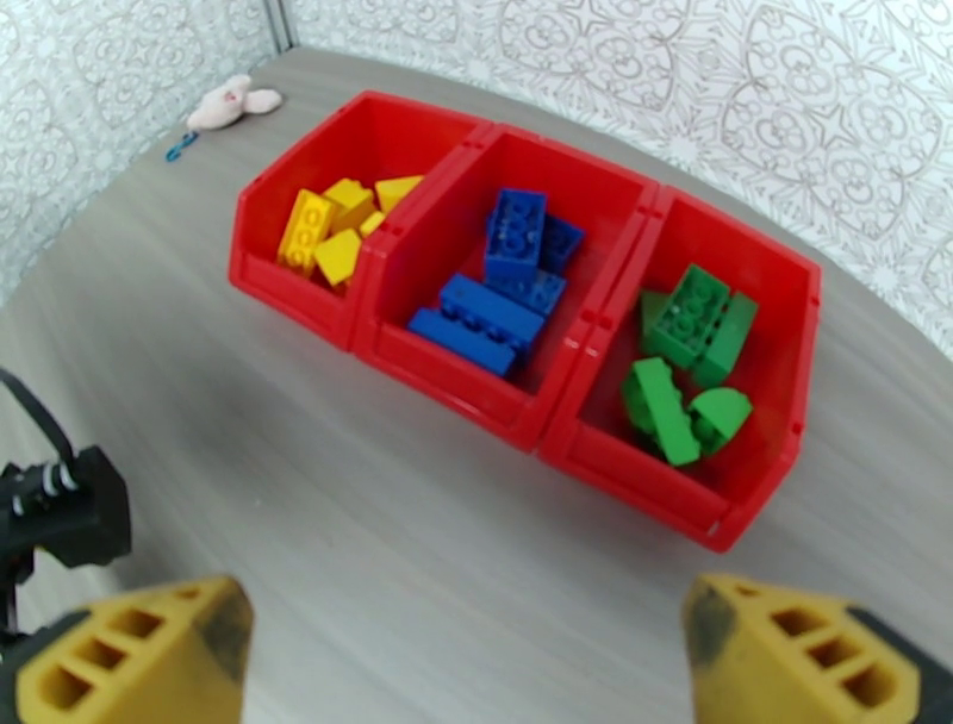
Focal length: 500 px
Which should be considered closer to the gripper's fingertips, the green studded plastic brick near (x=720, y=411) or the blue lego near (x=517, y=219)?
the green studded plastic brick
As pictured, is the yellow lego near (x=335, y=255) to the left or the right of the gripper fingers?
left
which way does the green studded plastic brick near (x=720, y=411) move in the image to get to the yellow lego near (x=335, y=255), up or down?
up
